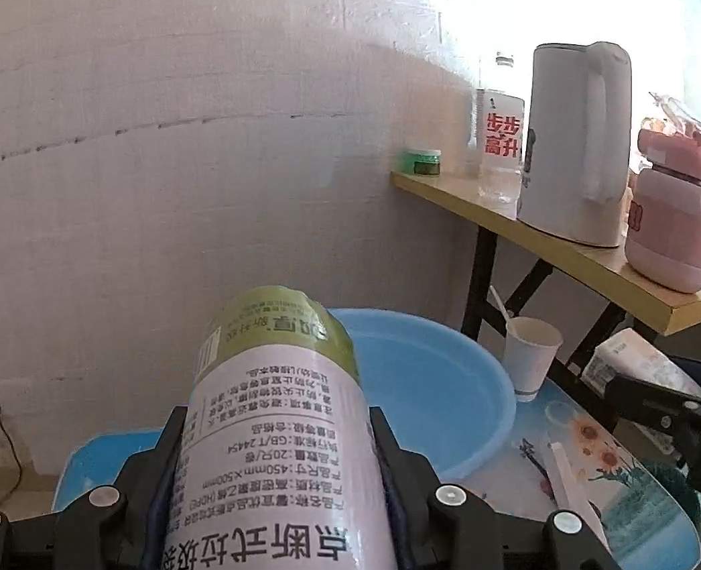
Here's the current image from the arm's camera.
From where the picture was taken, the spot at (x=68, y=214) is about 0.586 m away.
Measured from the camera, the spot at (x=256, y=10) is 0.568 m away.
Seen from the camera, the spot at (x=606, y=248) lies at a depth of 0.400 m.
